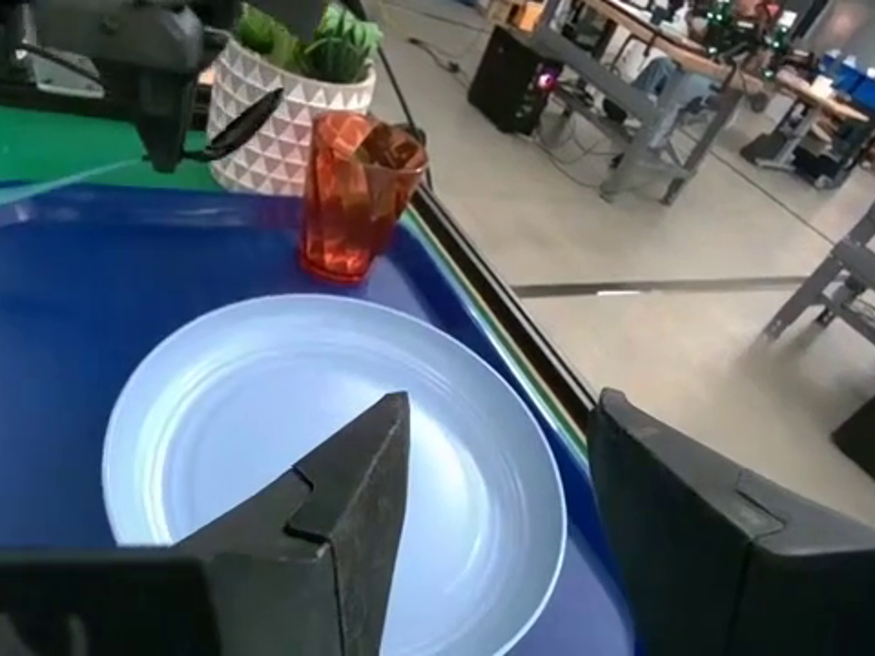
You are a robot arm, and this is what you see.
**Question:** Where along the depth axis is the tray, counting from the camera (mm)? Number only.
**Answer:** 378

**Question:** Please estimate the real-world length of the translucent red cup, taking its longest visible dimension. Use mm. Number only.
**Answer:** 133

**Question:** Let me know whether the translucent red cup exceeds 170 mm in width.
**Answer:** no

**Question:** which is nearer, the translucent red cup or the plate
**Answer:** plate

